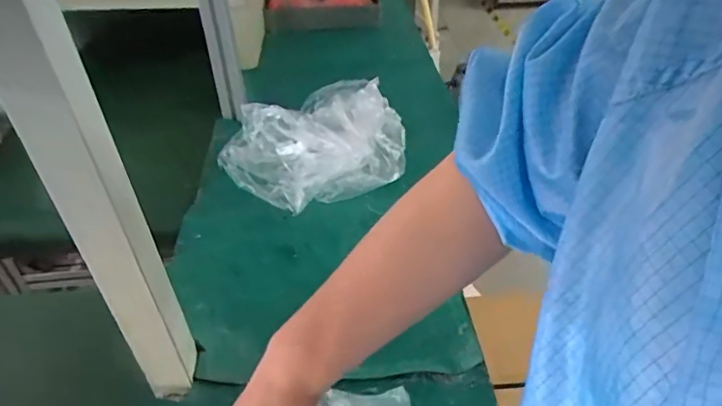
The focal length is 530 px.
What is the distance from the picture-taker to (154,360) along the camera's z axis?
49.4 cm

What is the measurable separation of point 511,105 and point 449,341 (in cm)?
32.7

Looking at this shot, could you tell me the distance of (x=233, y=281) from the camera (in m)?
0.657

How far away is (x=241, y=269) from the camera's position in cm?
67.3

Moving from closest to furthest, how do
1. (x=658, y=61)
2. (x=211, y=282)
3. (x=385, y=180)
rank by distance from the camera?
(x=658, y=61) → (x=211, y=282) → (x=385, y=180)

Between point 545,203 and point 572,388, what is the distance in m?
0.103

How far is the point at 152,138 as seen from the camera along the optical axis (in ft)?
3.582

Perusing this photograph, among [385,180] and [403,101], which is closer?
[385,180]

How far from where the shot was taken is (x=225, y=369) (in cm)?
54.7

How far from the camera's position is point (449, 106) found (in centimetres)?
92.9

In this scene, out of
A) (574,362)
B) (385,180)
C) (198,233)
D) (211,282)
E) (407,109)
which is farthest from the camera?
(407,109)

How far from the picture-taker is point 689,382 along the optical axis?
171 mm

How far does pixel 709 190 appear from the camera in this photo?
7.03 inches

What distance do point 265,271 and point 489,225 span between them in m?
0.373

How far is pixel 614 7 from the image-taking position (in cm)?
25.2

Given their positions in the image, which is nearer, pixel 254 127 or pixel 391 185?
pixel 391 185

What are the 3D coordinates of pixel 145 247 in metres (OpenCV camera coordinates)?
(-0.190, 0.040, 0.470)

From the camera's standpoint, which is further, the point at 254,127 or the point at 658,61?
the point at 254,127

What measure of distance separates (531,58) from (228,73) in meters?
1.105

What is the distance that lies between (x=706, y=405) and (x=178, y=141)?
1.083 metres

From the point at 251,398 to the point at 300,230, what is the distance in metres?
0.387

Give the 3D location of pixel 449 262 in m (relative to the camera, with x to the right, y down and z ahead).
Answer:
(0.063, 0.043, 0.378)

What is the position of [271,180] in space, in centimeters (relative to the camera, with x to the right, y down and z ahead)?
(-13.8, -3.5, 81.7)
